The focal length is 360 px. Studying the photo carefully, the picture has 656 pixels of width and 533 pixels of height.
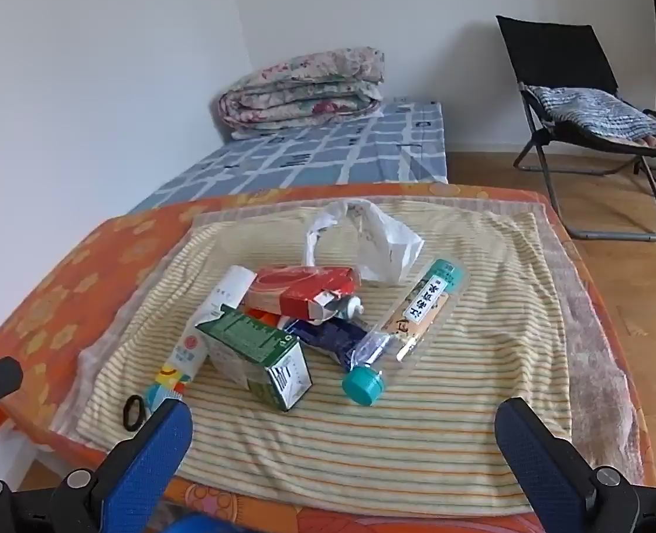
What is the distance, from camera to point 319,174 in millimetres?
898

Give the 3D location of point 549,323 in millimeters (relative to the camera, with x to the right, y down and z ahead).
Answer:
(239, 58, 334)

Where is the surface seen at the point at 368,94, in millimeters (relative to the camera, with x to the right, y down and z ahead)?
(158, -712, 1365)

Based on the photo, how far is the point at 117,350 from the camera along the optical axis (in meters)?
0.393

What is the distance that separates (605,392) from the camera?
0.798ft

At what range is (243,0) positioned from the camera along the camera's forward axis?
1597 millimetres

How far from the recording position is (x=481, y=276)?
1.345ft

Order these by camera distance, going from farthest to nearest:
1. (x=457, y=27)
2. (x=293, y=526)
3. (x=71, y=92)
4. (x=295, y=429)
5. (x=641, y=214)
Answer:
(x=457, y=27) > (x=641, y=214) > (x=71, y=92) > (x=295, y=429) > (x=293, y=526)

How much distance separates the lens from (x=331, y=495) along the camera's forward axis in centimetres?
23.7

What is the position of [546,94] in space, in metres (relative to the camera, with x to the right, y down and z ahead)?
(0.817, -0.681, 1.082)

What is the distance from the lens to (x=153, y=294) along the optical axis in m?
0.499

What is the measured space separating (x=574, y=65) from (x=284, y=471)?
1782 millimetres

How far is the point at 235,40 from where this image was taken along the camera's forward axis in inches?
64.10

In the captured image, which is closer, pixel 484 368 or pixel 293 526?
pixel 293 526

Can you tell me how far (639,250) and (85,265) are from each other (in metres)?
1.606

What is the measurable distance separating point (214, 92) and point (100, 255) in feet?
3.617

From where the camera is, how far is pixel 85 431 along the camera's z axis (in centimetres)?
31.3

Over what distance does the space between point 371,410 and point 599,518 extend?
10.22 inches

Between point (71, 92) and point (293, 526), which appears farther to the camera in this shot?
point (71, 92)

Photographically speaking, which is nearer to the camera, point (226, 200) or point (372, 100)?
point (226, 200)

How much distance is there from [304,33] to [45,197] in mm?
1520

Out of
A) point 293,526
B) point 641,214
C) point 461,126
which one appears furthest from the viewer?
point 461,126

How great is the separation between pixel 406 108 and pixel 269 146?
0.689 metres
